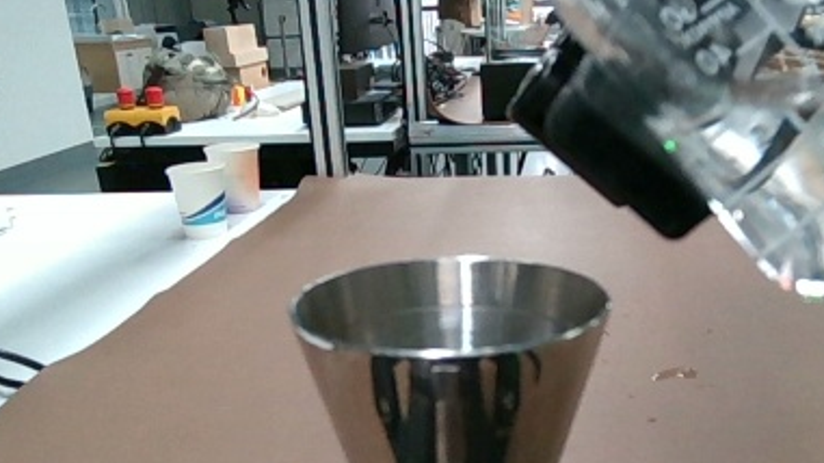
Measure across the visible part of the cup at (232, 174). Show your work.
Real size ≈ 9.1 cm
Edge pixels: (232, 143), (232, 213)
Size in pixels = 213 - 143 = 70 px
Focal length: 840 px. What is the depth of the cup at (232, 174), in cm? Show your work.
Depth = focal length · real size / size in pixels = 840 · 9.1 / 70 = 109.2 cm
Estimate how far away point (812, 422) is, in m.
0.525
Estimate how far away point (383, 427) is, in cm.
11.0
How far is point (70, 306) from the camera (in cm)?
79.4
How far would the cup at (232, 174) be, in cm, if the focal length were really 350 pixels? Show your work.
Depth = focal length · real size / size in pixels = 350 · 9.1 / 70 = 45.5 cm
